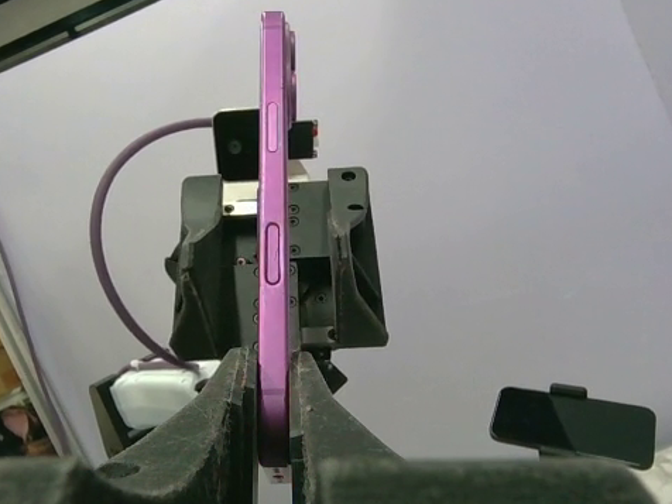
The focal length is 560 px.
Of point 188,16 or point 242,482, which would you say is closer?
point 242,482

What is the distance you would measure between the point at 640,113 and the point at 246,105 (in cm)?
59.2

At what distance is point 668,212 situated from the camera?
2.889 ft

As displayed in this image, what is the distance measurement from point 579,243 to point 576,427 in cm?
39.2

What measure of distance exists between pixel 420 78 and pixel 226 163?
603mm

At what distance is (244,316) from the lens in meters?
0.266

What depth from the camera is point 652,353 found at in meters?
0.881

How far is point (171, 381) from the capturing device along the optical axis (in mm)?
471

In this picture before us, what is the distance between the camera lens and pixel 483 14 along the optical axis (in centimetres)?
85.8

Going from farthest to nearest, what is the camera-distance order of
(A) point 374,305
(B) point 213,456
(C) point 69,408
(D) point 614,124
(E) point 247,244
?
1. (D) point 614,124
2. (C) point 69,408
3. (E) point 247,244
4. (A) point 374,305
5. (B) point 213,456

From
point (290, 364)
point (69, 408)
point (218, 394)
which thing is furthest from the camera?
point (69, 408)

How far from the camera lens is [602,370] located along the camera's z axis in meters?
0.877

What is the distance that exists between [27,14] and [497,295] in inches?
112.12

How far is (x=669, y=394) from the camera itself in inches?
34.78

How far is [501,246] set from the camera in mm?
867

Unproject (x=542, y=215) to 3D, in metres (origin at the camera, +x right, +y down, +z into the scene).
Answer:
(0.313, -0.055, 0.870)

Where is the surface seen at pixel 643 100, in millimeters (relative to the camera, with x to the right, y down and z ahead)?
(459, -225, 875)

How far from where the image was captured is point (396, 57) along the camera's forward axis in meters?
0.852

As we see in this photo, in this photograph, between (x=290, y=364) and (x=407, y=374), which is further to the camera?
(x=407, y=374)

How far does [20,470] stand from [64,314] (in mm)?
887

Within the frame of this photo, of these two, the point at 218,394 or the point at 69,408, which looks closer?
the point at 218,394

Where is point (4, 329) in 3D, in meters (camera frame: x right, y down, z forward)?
(-0.496, 0.115, 0.786)

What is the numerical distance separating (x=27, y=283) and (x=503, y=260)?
732mm
